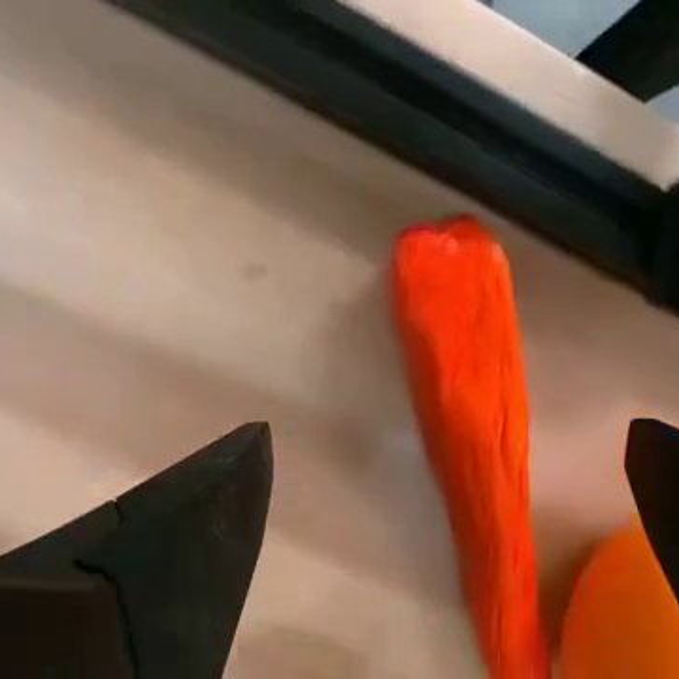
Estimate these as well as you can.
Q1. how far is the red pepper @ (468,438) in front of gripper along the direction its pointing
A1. Roughly 3 cm.

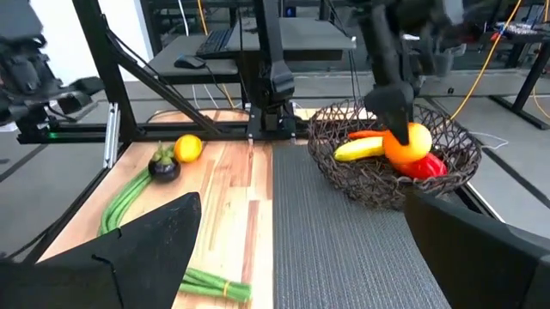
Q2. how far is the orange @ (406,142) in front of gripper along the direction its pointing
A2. Roughly 35 cm.

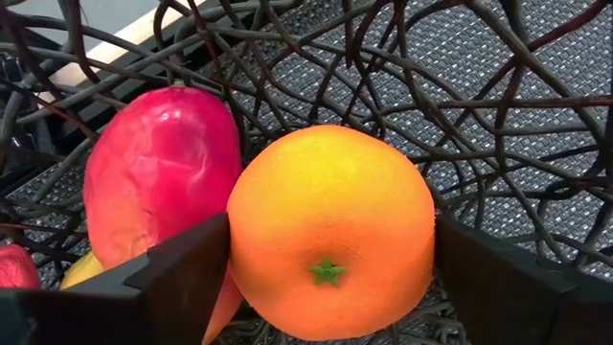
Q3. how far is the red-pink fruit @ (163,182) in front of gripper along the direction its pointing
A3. Roughly 1 cm.

